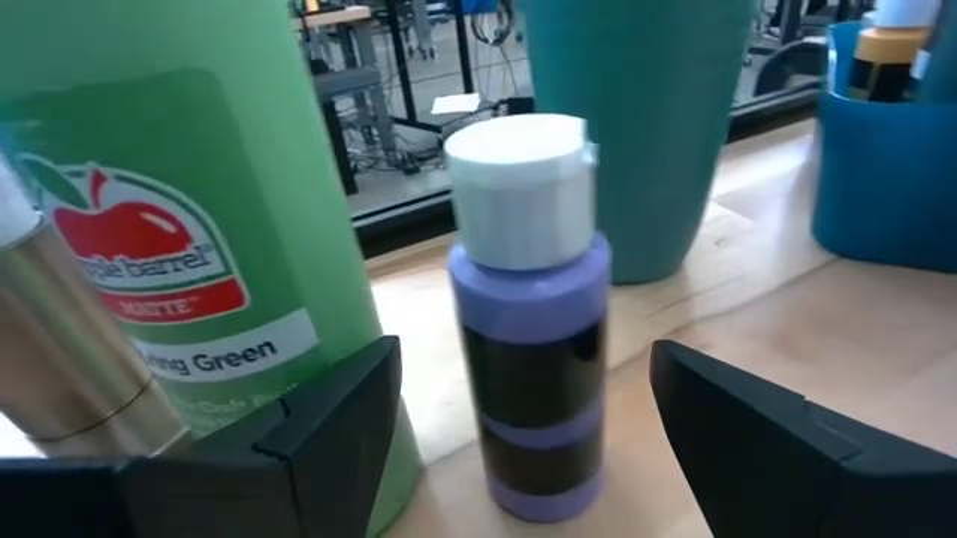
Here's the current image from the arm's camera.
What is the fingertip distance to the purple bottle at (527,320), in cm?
The fingertips are 2.1cm from the purple bottle at (527,320).

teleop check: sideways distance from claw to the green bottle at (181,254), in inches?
About 2.3in left.

